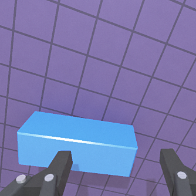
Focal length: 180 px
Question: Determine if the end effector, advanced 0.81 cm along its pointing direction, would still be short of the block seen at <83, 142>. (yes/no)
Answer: yes

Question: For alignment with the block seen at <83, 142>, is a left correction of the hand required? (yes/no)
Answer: yes

